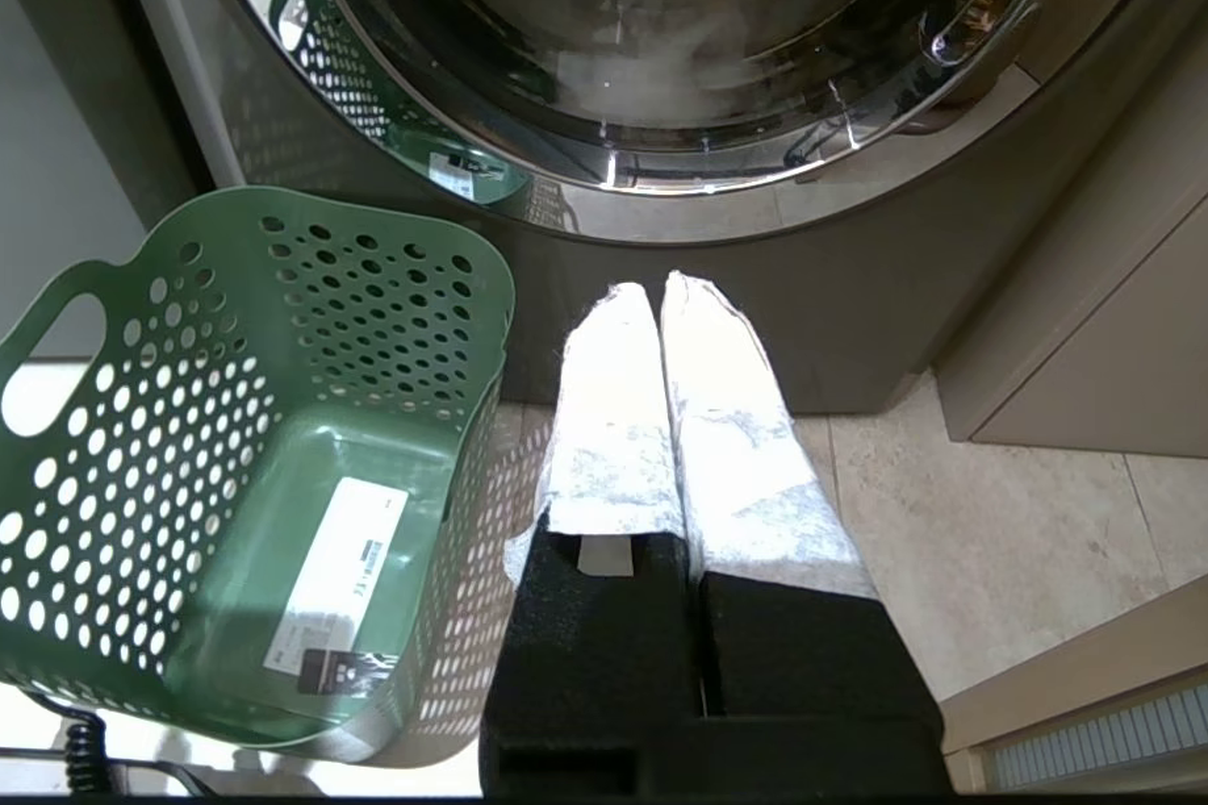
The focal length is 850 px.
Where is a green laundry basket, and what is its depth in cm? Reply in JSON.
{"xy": [271, 422], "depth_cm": 81.4}
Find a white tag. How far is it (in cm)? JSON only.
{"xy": [364, 508], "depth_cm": 81.2}
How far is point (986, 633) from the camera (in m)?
0.794
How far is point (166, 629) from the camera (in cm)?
70.2
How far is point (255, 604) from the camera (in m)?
0.752
